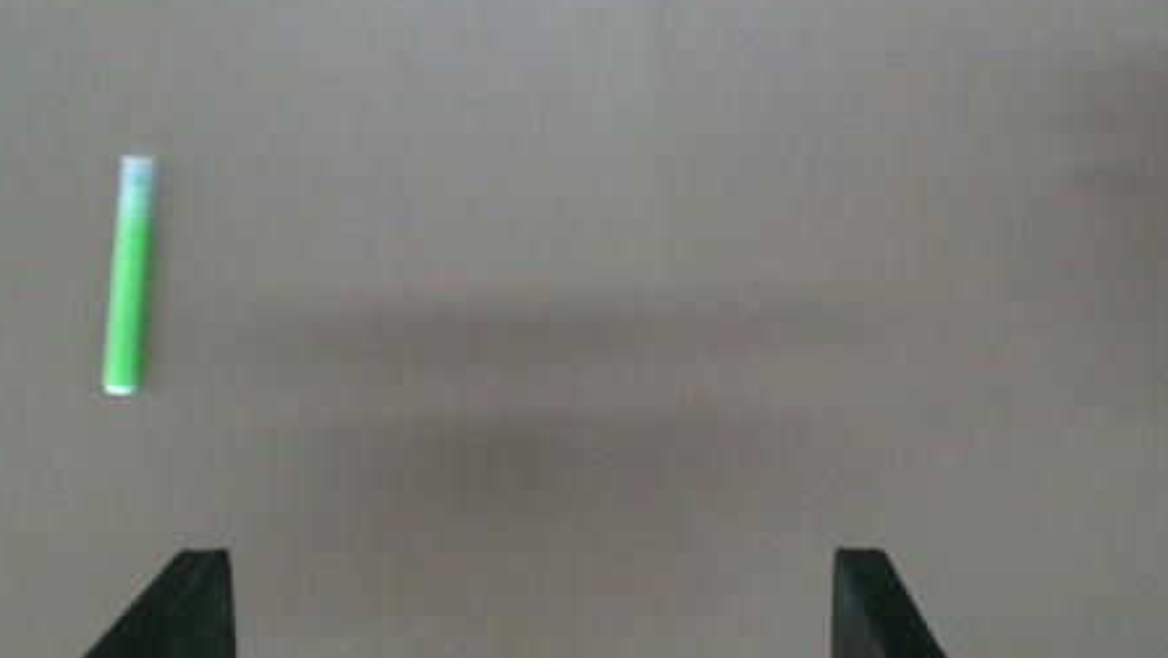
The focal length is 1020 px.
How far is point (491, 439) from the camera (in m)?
0.57
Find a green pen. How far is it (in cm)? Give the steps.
Location: (129, 281)
Edge pixels: (121, 395), (136, 157)
Span in pixels = √((136 - 121)² + (395 - 157)²) = 238 px
Real span ≈ 13.3 cm
Distance from the camera = focal length × real span / span in pixels = 1020 × 13.3 / 238 = 57.0 cm
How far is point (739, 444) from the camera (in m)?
0.58
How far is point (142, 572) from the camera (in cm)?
57.6
